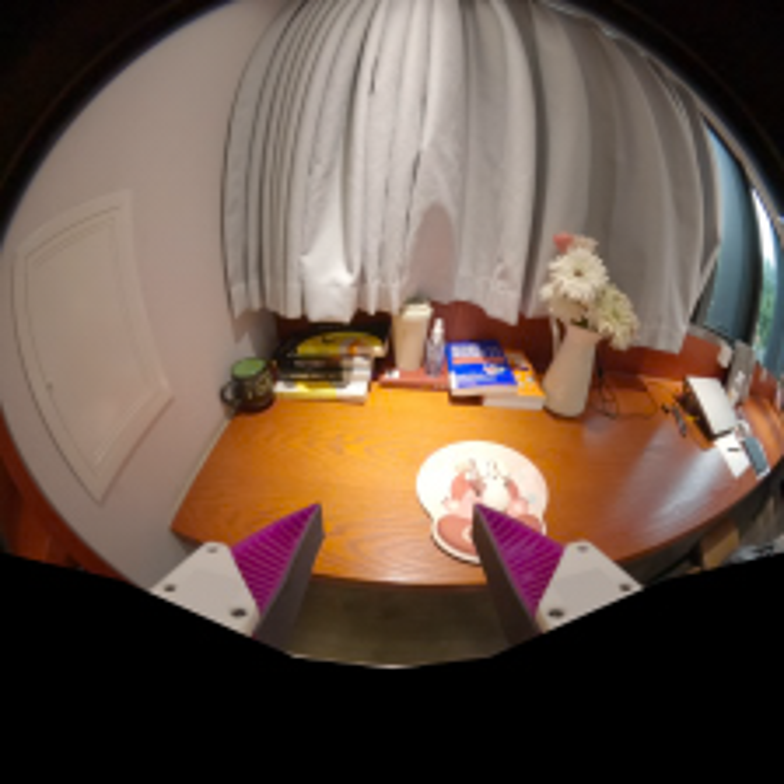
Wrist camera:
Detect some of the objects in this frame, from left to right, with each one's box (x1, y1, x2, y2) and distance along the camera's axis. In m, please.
dark green mug: [220, 357, 273, 413], 0.587 m
stack of books: [273, 326, 388, 402], 0.681 m
white cartoon placemat: [416, 441, 550, 564], 0.506 m
clear plastic bottle: [427, 318, 444, 374], 0.659 m
blue book: [444, 340, 518, 396], 0.700 m
stack of books: [444, 340, 546, 410], 0.670 m
white flower vase: [542, 322, 602, 416], 0.595 m
white flower: [546, 294, 588, 322], 0.504 m
white flower: [550, 248, 609, 304], 0.448 m
white flower: [570, 234, 598, 252], 0.454 m
white flower: [588, 284, 640, 350], 0.448 m
black cable: [592, 350, 662, 420], 0.657 m

